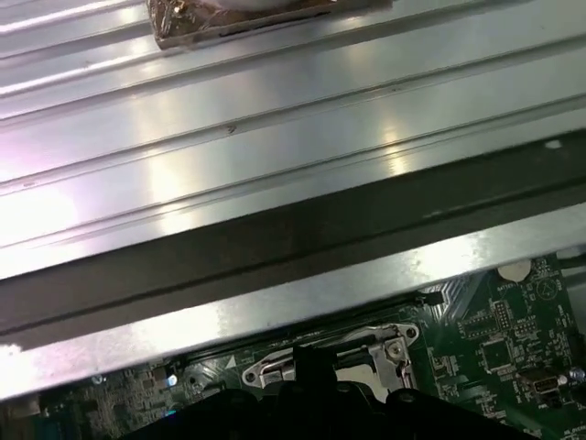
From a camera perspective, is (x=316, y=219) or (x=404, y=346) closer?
(x=316, y=219)

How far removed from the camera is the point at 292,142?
24.0cm

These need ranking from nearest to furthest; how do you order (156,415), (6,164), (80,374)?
(80,374), (156,415), (6,164)

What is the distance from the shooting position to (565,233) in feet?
0.199

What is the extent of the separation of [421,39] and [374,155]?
8.7 cm

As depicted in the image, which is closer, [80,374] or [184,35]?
[80,374]

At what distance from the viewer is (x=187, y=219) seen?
9.31 inches

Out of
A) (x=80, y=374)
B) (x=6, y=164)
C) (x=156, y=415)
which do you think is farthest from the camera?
(x=6, y=164)

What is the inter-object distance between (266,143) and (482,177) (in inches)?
7.54

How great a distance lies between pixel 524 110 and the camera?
0.798 feet

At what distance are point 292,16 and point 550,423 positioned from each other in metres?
0.297

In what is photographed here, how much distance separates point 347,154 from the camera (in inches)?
9.43

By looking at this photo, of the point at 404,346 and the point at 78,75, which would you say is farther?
the point at 78,75

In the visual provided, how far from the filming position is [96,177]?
0.768ft

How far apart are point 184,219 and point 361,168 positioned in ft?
0.397

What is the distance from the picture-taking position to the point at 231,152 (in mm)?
238

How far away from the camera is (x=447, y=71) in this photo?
0.245m

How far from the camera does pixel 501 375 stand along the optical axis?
0.210 meters

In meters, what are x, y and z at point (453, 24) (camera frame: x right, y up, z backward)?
(0.111, 0.138, -0.246)

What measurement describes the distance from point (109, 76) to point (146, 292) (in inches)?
9.01

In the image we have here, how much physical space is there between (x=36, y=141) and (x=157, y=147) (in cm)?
7.5

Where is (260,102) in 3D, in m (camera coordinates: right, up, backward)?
(-0.022, 0.082, -0.241)

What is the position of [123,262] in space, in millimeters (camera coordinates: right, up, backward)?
(-27, -6, -57)
